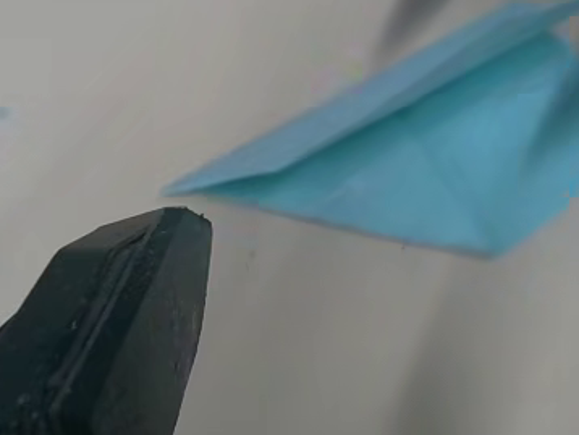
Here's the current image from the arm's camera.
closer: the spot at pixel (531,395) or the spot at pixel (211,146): The spot at pixel (531,395)
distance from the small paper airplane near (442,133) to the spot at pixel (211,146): 0.074 m
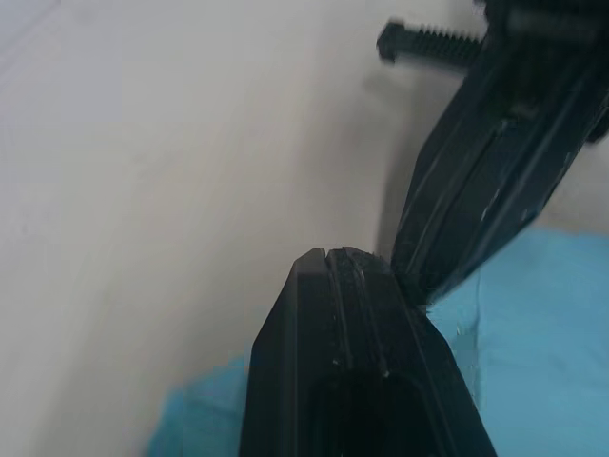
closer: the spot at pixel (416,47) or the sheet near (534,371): The sheet near (534,371)
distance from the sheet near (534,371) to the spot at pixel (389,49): 0.131 m
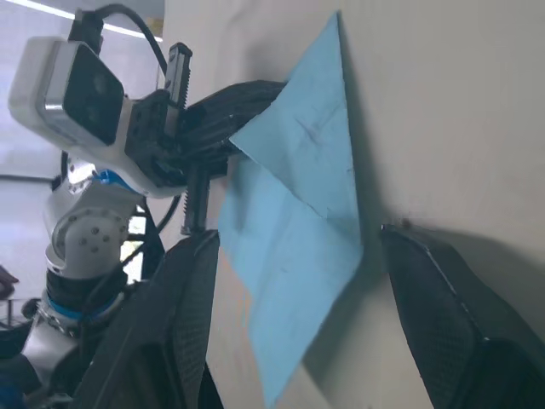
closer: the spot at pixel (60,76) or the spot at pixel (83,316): The spot at pixel (60,76)
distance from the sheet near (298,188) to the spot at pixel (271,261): 0.058 m
